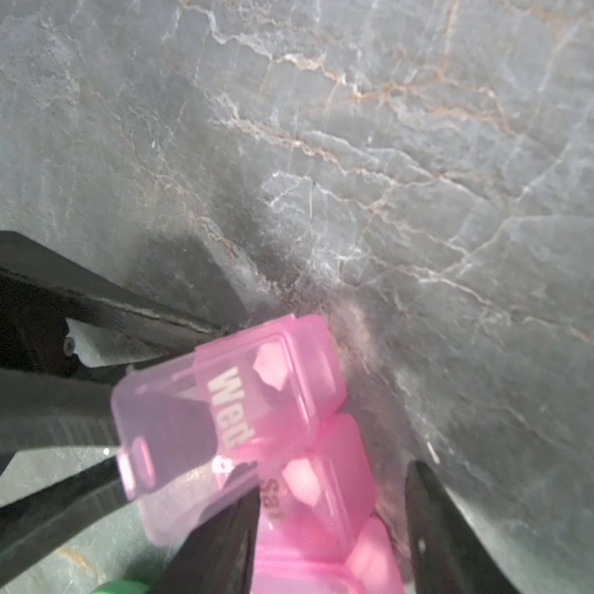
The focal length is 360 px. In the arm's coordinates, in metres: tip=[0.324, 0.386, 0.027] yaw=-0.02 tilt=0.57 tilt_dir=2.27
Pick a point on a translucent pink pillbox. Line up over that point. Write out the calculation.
Translucent pink pillbox: pixel (217, 413)
Going straight down, the gripper lands at: (333, 480)
Error right in the picture: about -0.020 m
Error up in the picture: about 0.022 m
Picture right, in the arm's axes = (cos(yaw), sin(yaw)) = (cos(-0.02), sin(-0.02)) = (1.000, -0.020)
Picture up, in the arm's axes = (-sin(yaw), cos(yaw)) = (0.020, 1.000)
Move = error right * picture right + error up * picture up = -0.020 * (1.000, -0.020) + 0.022 * (0.020, 1.000) = (-0.020, 0.022) m
New position = tip + move = (0.324, 0.386) + (-0.020, 0.022) = (0.304, 0.408) m
Distance to move = sqrt((-0.020)^2 + 0.022^2) = 0.030 m
Lined up before moving (within 0.02 m)? 0.030 >= 0.02, so no
